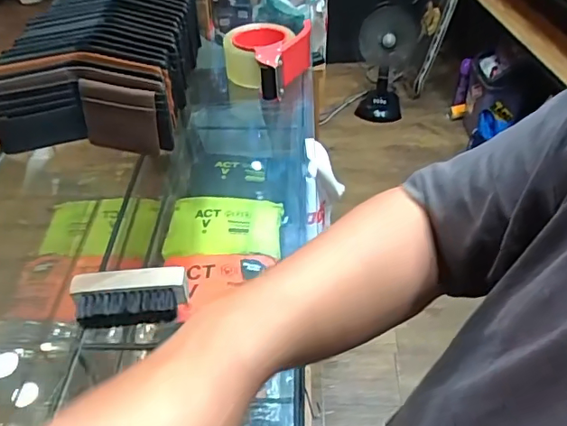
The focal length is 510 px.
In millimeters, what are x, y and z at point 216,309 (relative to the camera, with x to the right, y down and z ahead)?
(-42, 61, 319)

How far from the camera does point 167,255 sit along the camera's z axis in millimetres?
1299

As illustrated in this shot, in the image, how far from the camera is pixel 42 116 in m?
0.605

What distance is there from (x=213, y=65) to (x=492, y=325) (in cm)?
136.8

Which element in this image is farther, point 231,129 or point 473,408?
point 231,129

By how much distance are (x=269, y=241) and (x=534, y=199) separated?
104.2 cm

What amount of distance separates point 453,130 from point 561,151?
103.88 inches

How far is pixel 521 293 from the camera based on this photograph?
12.97 inches

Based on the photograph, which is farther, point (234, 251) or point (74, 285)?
point (234, 251)

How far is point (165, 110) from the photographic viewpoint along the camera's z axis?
58.2cm

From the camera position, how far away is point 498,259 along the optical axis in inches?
14.22

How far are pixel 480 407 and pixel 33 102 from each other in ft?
1.827

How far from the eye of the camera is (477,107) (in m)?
2.636

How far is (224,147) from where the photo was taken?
1.557 m

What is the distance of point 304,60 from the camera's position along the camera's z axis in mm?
759

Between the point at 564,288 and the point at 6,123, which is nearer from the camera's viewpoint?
the point at 564,288

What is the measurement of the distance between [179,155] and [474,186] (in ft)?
4.085

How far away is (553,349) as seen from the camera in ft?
0.935

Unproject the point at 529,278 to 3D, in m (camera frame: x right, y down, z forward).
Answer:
(0.159, 0.042, 0.328)

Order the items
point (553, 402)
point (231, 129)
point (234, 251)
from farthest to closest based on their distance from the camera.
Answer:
point (231, 129), point (234, 251), point (553, 402)

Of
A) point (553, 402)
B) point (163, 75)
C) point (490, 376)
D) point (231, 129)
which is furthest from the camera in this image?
point (231, 129)

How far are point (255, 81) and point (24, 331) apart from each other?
78.9 cm

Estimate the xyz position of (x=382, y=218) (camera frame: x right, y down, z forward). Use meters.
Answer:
(0.080, 0.005, 0.409)
